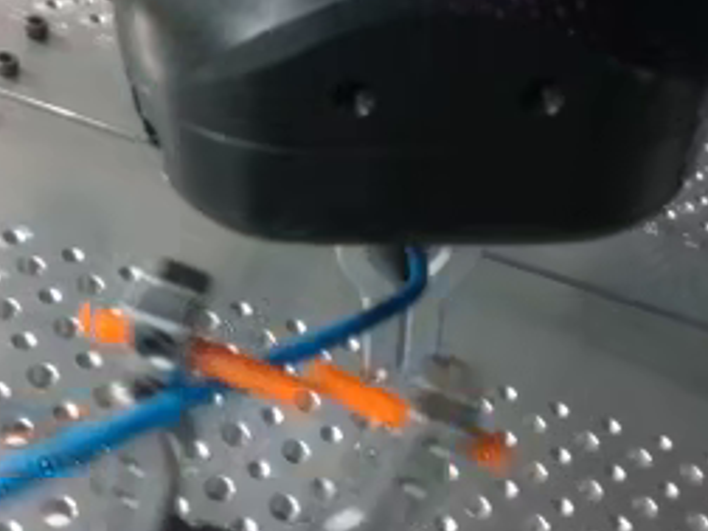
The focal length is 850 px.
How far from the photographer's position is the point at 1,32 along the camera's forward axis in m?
0.363

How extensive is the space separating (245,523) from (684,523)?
0.498ft

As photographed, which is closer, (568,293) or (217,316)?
(217,316)

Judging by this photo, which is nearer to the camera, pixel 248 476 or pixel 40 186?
pixel 248 476

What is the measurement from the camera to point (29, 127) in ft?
1.081

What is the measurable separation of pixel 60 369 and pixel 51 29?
0.182m

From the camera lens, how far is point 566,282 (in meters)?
0.361

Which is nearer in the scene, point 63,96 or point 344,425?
point 344,425

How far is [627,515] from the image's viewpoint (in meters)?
0.286

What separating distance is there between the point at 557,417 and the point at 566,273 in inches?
3.05

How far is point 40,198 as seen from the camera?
30.7 cm

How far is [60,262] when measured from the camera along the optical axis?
289 mm

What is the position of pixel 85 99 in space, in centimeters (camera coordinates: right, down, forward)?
(-11.0, -6.8, 35.0)

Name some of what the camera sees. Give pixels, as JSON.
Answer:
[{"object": "blue cable", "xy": [12, 467]}]

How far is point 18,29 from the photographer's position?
1.206 ft

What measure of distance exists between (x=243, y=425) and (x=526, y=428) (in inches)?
3.99

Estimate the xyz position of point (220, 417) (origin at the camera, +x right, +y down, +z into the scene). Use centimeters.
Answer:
(-4.2, 4.8, 26.6)

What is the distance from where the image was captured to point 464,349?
317 mm
